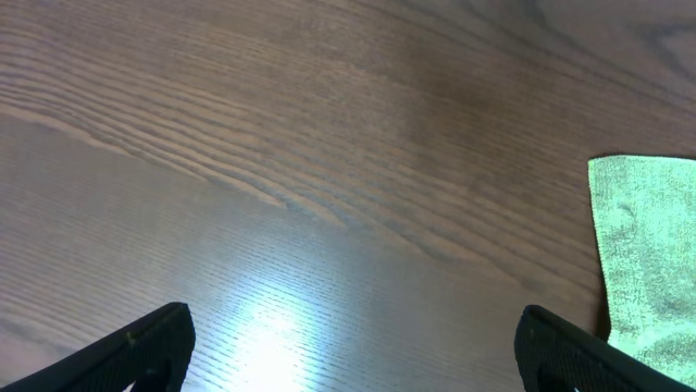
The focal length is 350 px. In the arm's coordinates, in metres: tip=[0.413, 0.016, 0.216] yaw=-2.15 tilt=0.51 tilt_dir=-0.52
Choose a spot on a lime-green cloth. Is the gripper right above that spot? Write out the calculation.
Lime-green cloth: pixel (642, 185)
Going straight down, the gripper lands at: (356, 247)
Gap right in the picture: about 0.250 m
Gap up in the picture: about 0.057 m
Picture right, in the arm's axes = (cos(yaw), sin(yaw)) = (cos(-2.15), sin(-2.15)) = (-0.547, -0.837)
Picture up, in the arm's axes = (-sin(yaw), cos(yaw)) = (0.837, -0.547)
Move = gap right * picture right + gap up * picture up = 0.250 * (-0.547, -0.837) + 0.057 * (0.837, -0.547) = (-0.089, -0.240) m
Goal = tip + move = (0.413, 0.016) + (-0.089, -0.240) = (0.324, -0.224) m
Length of the move = sqrt((-0.089)^2 + (-0.240)^2) = 0.256 m
Lined up (within 0.02 m)? 0.256 >= 0.02, so no
